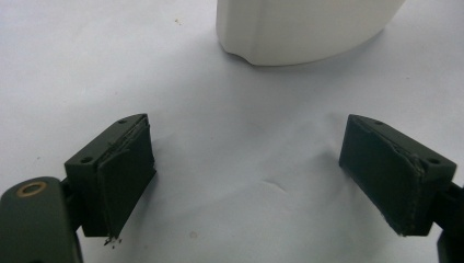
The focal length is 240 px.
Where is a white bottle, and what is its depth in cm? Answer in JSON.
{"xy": [279, 32], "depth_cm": 10.1}
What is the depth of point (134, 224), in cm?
8.8
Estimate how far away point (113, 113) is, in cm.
10.8
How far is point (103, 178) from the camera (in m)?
0.06
